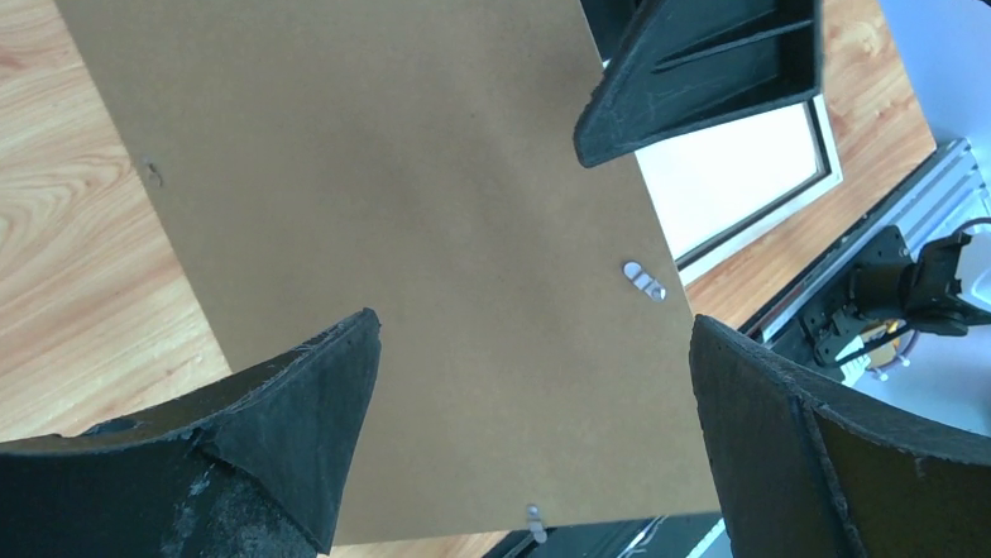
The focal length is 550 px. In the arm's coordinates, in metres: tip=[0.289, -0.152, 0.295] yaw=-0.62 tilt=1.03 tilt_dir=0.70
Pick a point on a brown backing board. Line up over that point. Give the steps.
Brown backing board: at (346, 90)
Where the gripper would land: (417, 315)
Gap right in the image ≈ -0.043 m
Gap up in the image ≈ 0.110 m
Image right, in the arm's axes = (cos(yaw), sin(yaw)) = (cos(-0.62), sin(-0.62)) = (0.814, -0.581)
Image up, in the arm's axes = (-sin(yaw), cos(yaw)) = (0.581, 0.814)
Move = gap right × image right + gap up × image up = -0.043 × (0.814, -0.581) + 0.110 × (0.581, 0.814) = (0.029, 0.115) m
Goal = tip + move = (0.289, -0.152) + (0.029, 0.115) = (0.318, -0.037) m
Length of the move = √(0.029² + 0.115²) = 0.119 m
Lined up before the move (within 0.02 m)? 0.119 ≥ 0.02, so no
